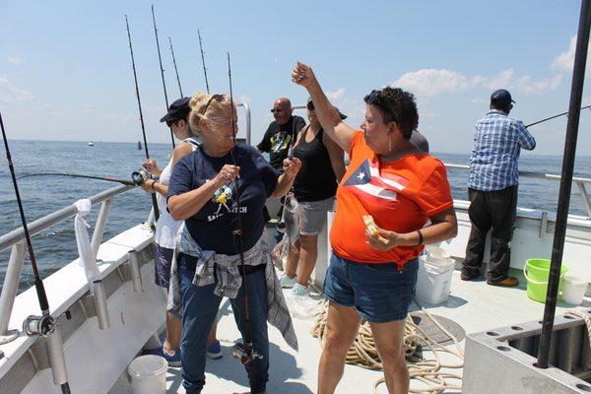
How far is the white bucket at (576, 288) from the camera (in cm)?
410.9
